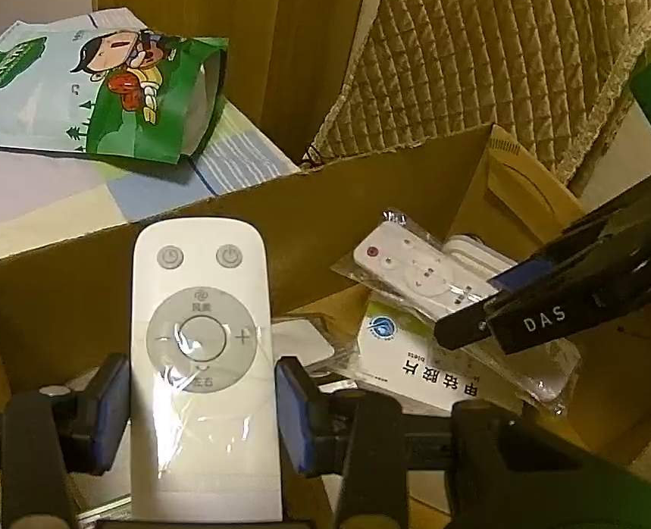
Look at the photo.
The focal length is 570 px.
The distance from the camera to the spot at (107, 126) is 41.5 centimetres.
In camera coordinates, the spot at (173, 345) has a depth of 14.7 centimetres.
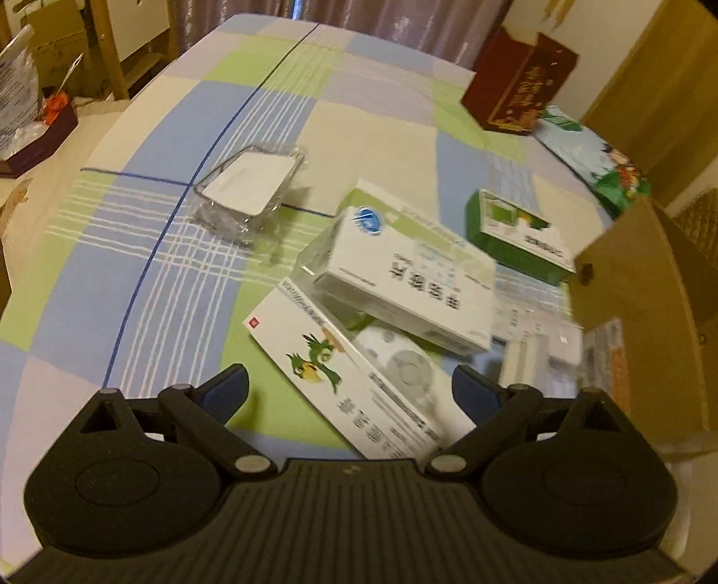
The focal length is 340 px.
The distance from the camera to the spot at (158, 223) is 22.1 centimetres.
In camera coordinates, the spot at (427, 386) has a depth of 19.7 centimetres.
